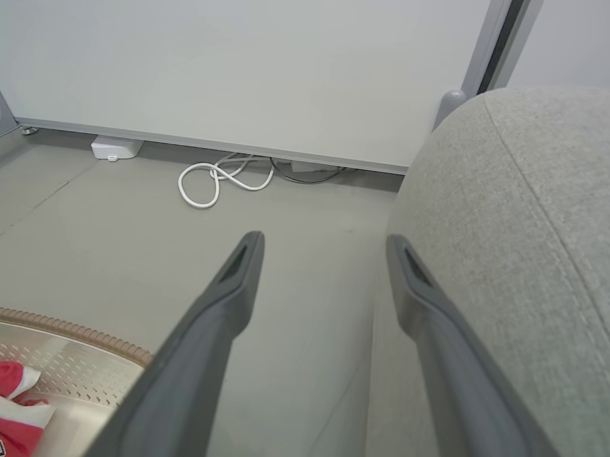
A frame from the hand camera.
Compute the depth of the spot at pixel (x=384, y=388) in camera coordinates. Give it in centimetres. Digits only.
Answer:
21.0
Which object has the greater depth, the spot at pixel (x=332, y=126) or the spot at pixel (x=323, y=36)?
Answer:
spot at pixel (x=332, y=126)
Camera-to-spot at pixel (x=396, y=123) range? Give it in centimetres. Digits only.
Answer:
56.5
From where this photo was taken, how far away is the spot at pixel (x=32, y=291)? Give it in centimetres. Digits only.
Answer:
48.4
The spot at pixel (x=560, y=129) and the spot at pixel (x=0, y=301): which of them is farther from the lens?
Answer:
spot at pixel (x=0, y=301)
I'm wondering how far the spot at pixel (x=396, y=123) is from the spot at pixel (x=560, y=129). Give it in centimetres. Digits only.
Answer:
42.4
